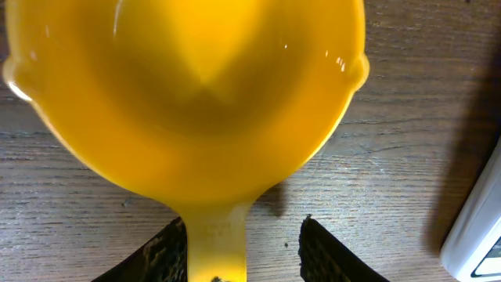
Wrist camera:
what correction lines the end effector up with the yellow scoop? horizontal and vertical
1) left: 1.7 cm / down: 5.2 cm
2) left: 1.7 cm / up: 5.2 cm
2)
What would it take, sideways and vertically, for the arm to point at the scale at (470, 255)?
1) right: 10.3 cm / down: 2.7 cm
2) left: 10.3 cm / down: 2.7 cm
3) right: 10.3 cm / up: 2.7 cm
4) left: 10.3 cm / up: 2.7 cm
1)
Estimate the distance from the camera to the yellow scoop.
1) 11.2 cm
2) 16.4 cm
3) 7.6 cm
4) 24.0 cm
3)
